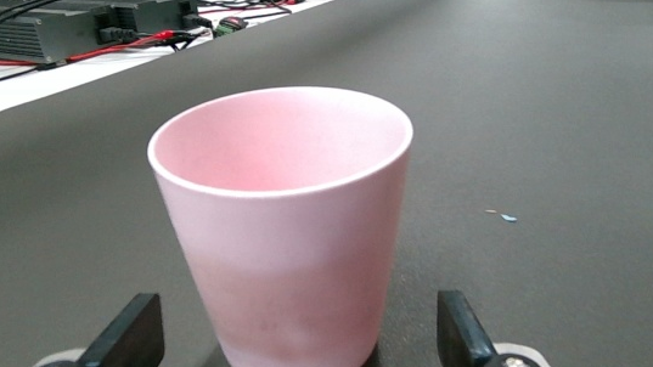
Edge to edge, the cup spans 64 mm.
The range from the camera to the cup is 180 mm.
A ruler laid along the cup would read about 100 mm.
